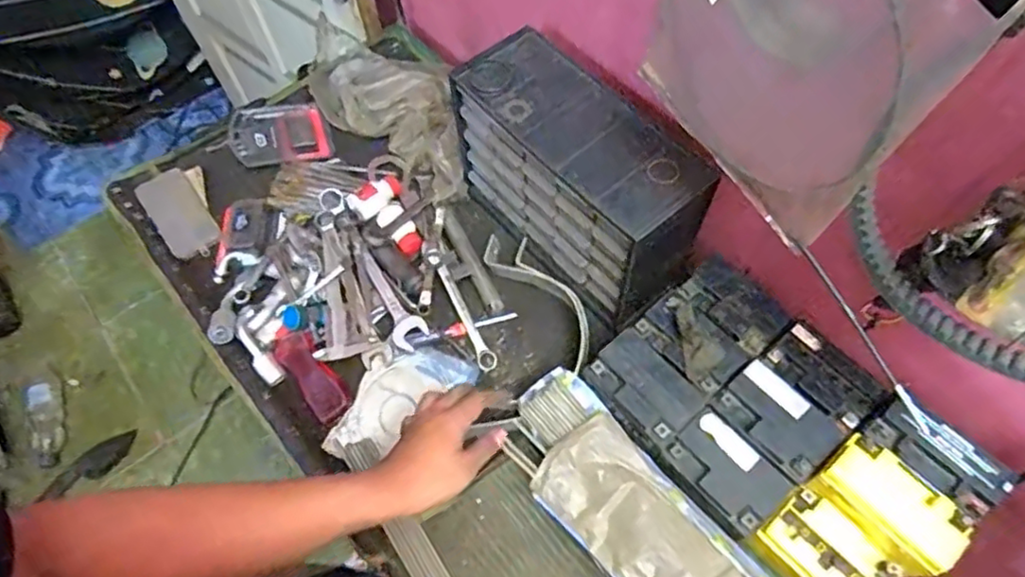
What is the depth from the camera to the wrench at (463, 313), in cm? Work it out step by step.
Edges: (439, 265), (492, 370)
True size across the line of sight ≈ 14.6 cm
Apparent size = √((492 - 439)² + (370 - 265)²) = 118 px
Focal length ≈ 630 px
Distance from the camera = focal length × true size / apparent size = 630 × 14.6 / 118 = 77.9 cm
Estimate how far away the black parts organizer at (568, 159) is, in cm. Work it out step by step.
Edges: (456, 68), (685, 274)
True size across the line of sight ≈ 36.6 cm
Apparent size = √((685 - 456)² + (274 - 68)²) = 308 px
Distance from the camera = focal length × true size / apparent size = 630 × 36.6 / 308 = 74.9 cm
